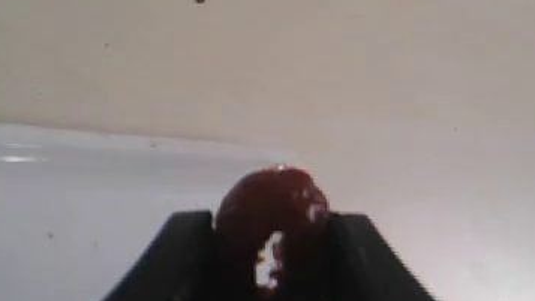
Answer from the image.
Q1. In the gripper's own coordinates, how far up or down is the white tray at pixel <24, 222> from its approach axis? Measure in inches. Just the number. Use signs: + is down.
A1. 2.8

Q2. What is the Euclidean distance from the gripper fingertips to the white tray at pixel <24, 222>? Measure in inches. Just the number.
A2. 6.6

